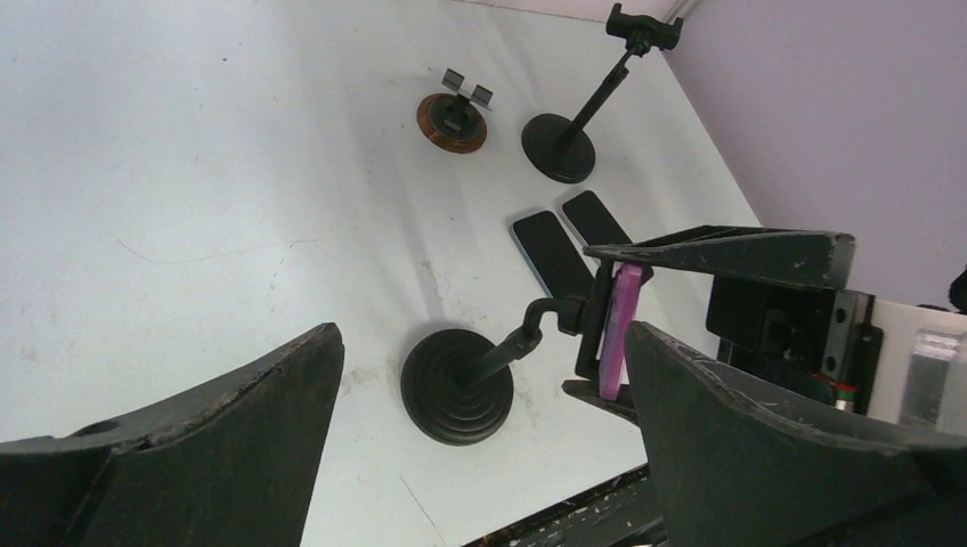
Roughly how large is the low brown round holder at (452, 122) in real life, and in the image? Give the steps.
Real size ~ 9.1 cm
Edge pixels: (426, 98), (477, 149)
Size in the image = sqrt((477 - 426)**2 + (149 - 98)**2) = 72 px
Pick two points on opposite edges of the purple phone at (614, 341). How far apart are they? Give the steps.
Real size ~ 6.8 cm
Edge pixels: (603, 397), (631, 265)
Size in the image = sqrt((631 - 603)**2 + (397 - 265)**2) = 135 px
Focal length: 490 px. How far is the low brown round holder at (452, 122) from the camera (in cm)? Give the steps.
Distance from the camera = focal length * real size / size in the image = 490 * 9.1 / 72 = 61.9 cm
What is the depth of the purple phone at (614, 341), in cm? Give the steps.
Distance from the camera = focal length * real size / size in the image = 490 * 6.8 / 135 = 24.7 cm
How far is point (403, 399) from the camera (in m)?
0.46
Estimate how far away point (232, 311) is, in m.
0.43
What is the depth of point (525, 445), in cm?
48.4
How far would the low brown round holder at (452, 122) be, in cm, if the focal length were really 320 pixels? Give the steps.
Distance from the camera = focal length * real size / size in the image = 320 * 9.1 / 72 = 40.4 cm
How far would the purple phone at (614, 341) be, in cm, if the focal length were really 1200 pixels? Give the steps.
Distance from the camera = focal length * real size / size in the image = 1200 * 6.8 / 135 = 60.4 cm
